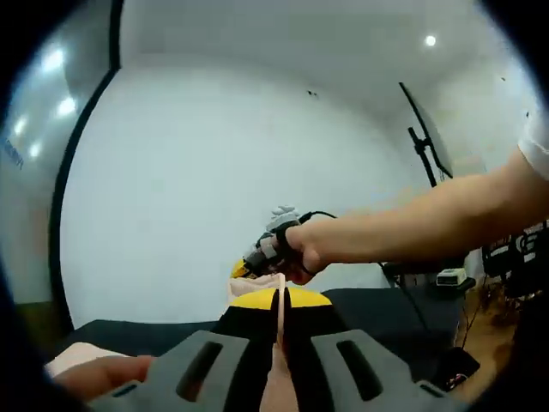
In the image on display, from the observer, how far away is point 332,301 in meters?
0.66

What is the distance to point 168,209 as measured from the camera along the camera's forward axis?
2.133 feet

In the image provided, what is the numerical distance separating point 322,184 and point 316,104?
83.3cm

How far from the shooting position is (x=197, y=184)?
2.441 ft

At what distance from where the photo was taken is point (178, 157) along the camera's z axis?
73.3cm

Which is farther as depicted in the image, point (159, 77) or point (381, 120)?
point (381, 120)

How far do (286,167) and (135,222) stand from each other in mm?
809

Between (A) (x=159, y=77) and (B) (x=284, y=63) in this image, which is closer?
(A) (x=159, y=77)

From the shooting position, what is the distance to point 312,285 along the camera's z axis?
0.85 metres

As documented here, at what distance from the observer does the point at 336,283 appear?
0.92 m

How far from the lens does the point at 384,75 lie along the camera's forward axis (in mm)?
1414

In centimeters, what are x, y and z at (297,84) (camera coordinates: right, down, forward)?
(17.5, -112.5, 140.2)

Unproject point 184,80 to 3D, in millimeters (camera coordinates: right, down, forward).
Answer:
(-624, -841, 876)

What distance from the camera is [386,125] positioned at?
2065mm

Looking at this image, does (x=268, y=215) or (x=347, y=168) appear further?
(x=347, y=168)

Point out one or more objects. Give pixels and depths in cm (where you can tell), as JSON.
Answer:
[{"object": "reflector", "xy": [427, 137], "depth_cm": 43.9}, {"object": "black table", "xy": [378, 308], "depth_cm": 45.1}, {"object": "pale pink towel", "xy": [280, 322]}]

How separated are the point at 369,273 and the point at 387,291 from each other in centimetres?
52.8

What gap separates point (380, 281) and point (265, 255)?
3.843 ft
